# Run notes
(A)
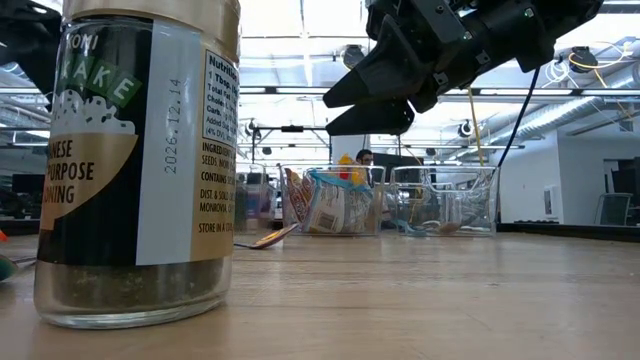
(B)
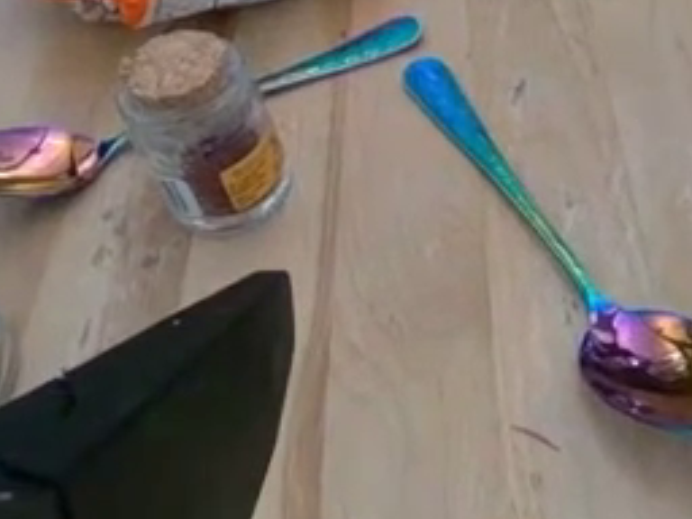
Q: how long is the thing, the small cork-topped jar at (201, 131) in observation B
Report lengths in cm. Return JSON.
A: {"answer_cm": 6.2}
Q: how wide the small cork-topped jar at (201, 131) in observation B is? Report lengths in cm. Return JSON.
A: {"answer_cm": 3.8}
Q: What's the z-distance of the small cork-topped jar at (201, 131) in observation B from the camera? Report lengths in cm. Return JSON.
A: {"answer_cm": 25.0}
